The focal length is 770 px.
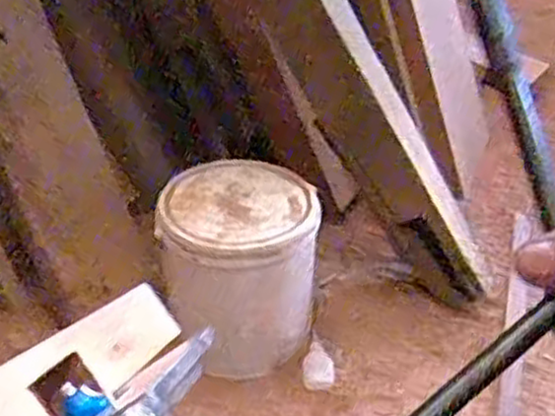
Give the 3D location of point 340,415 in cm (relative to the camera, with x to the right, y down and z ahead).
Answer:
(7.1, 23.5, 86.7)

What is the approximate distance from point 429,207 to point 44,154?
47.5 cm

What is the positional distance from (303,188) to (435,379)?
0.288m

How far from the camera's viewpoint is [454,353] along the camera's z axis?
3.199ft

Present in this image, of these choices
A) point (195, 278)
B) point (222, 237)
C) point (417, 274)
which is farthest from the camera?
point (417, 274)

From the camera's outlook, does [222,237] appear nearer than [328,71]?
Yes

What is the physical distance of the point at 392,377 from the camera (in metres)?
0.920

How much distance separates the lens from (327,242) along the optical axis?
110.6cm

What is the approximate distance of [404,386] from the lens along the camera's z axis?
0.903 m

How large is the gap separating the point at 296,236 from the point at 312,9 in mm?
271

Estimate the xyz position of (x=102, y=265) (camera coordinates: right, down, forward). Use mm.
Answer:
(-218, 72, 954)

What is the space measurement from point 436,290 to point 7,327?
555 mm

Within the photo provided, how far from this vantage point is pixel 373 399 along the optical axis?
88.4 cm

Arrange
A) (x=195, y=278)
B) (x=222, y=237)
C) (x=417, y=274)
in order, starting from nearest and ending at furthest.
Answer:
(x=222, y=237)
(x=195, y=278)
(x=417, y=274)

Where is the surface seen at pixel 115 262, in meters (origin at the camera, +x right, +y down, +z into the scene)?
(-0.201, 0.068, 0.956)

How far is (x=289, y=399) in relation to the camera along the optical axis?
34.65 inches

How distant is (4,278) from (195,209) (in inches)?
11.03

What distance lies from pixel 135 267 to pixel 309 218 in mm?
252

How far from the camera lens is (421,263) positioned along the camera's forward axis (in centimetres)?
100.7

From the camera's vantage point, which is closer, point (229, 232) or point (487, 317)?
point (229, 232)

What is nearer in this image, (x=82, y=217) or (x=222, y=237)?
(x=222, y=237)

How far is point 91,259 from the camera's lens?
94.9cm

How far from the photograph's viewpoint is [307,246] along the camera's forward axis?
83.2 cm
